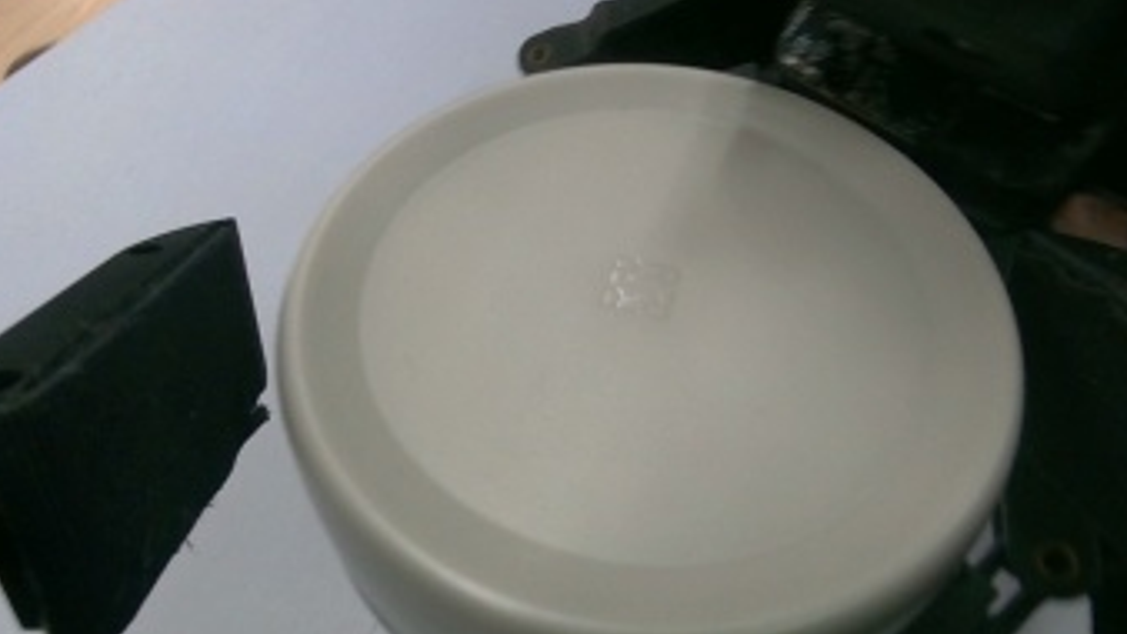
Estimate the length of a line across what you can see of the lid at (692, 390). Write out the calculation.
True size ~ 7.5 cm
Edge pixels: (285, 390), (1021, 390)
Size in pixels = 1021 - 285 = 736 px
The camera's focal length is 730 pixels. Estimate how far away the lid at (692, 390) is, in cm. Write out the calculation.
Depth = focal length * true size / size in pixels = 730 * 7.5 / 736 = 7.4 cm
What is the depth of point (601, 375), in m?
0.077
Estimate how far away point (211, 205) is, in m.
0.307
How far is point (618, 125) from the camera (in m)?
0.094
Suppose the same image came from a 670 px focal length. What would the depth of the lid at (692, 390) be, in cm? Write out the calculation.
Depth = focal length * true size / size in pixels = 670 * 7.5 / 736 = 6.8 cm
